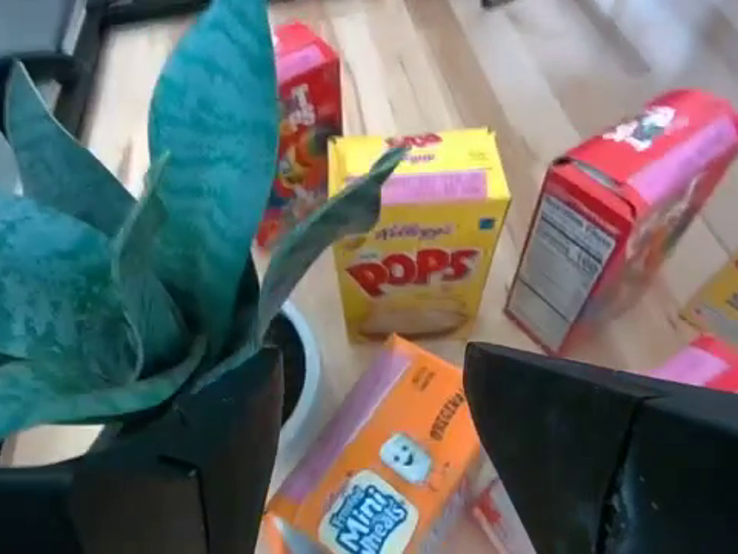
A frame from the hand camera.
Pixel column 446, row 288 further away than the orange box at column 383, row 460? True or false?
true

Is pixel column 242, row 482 at a shallower depth than pixel column 43, row 140? True or false?
true

From the camera's viewpoint, is pixel column 171, row 83 closer in than pixel column 468, row 68? True or false?
true

Pixel column 517, row 445 and pixel column 303, row 96: which one is nearer to the camera?
pixel column 517, row 445

Say how far the orange box at column 383, row 460 is from pixel column 517, row 445. [centimeters] A rough figure will do.
~8 cm

